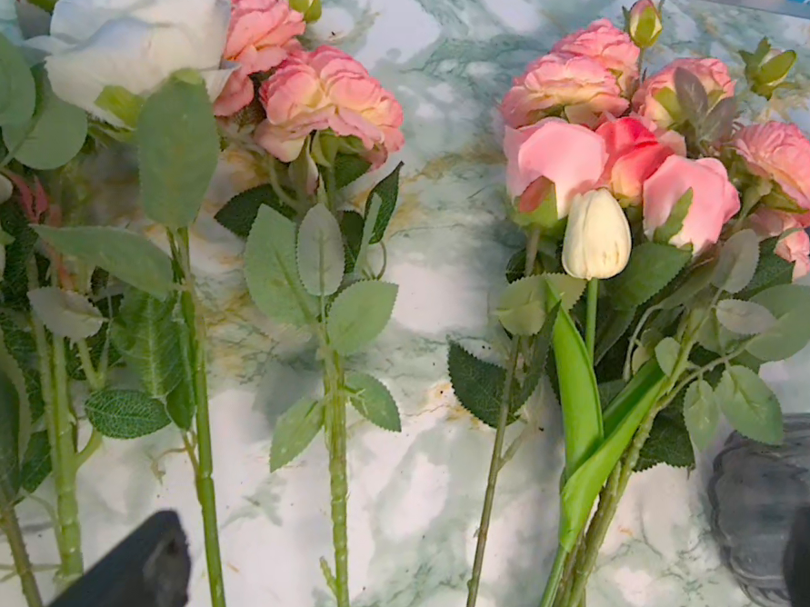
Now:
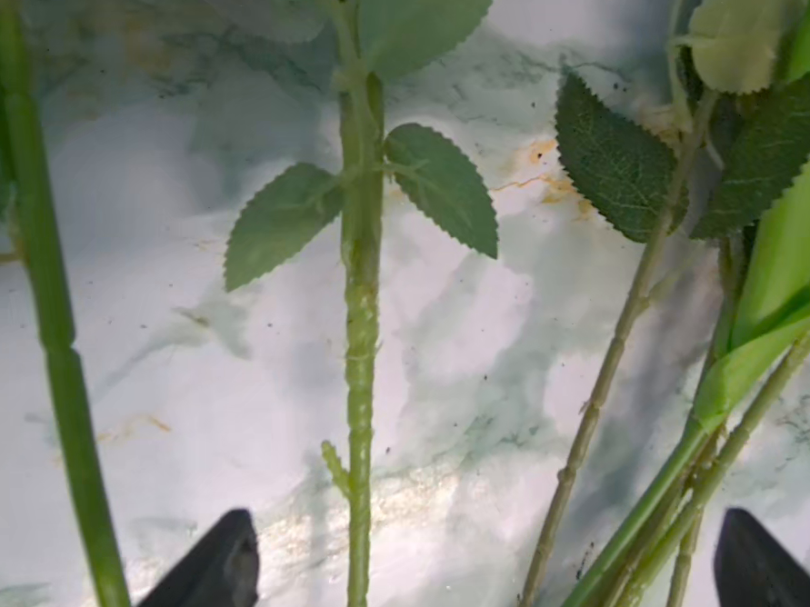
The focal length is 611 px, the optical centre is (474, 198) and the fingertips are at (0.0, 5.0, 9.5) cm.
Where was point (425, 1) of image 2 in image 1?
[357, 316]
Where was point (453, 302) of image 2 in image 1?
[397, 486]
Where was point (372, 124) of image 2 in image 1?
[336, 374]
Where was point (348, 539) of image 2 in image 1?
out of view
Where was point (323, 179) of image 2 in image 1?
[315, 404]
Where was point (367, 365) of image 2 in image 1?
[342, 507]
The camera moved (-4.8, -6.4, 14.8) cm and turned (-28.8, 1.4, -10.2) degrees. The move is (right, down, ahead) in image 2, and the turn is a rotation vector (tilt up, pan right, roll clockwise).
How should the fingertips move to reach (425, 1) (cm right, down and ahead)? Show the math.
Same point in image 1: (357, 316)
Lens distortion: small
Without the rotation = (357, 316) rotated by (28.8, -1.4, 10.2) degrees = (345, -23)
Shift in x = 345 - 425 = -80 px
Pixels from centre = 345 - 474 = -129 px
Depth = (focal length * move right - pixels from centre * move ahead) / shift = (611 * (-4.8) - (-129) * 14.8) / (-80) = (-2932.8 - (-1909.2)) / (-80) = -1023.6 / (-80) = 12.8 cm
Right of the camera ≈ -1.0 cm
Down from the camera ≈ -3.9 cm
From the fingertips = (right, down, depth) - fingertips = (-1.0, -3.9, 12.8) - (0.0, 5.0, 9.5) = (-1.0, -8.9, 3.3) cm
Between the fingers? no
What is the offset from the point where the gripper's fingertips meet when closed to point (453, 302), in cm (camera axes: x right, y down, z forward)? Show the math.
Same point in image 1: (397, 486)
Lens distortion: small, but non-square pixels can throw off triangulation
Depth ≈ 17.5 cm
Right of the camera ≈ -0.6 cm
Down from the camera ≈ 2.8 cm
From the fingertips = (right, down, depth) - fingertips = (-0.6, 2.8, 17.5) - (0.0, 5.0, 9.5) = (-0.6, -2.2, 8.0) cm
Between the fingers? no
